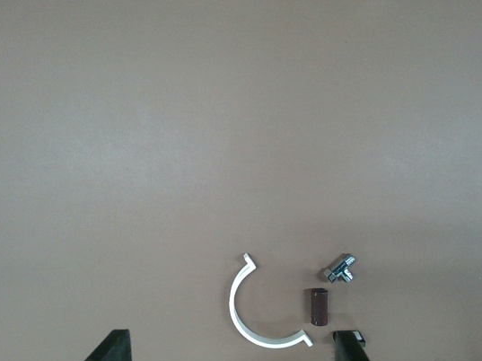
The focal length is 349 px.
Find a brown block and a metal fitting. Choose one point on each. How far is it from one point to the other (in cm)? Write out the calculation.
Brown block: pixel (319, 306), depth ≈ 60.6 cm
Metal fitting: pixel (339, 270), depth ≈ 60.5 cm
Gap across the image ≈ 7.1 cm
Depth gap = 60.6 - 60.5 = 0.1 cm
Total distance = √(gap across the image² + depth gap²) = √(7.1² + 0.1²) = 7.1 cm
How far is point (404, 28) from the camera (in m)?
0.588
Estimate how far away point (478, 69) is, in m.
0.598
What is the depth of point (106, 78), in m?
0.581
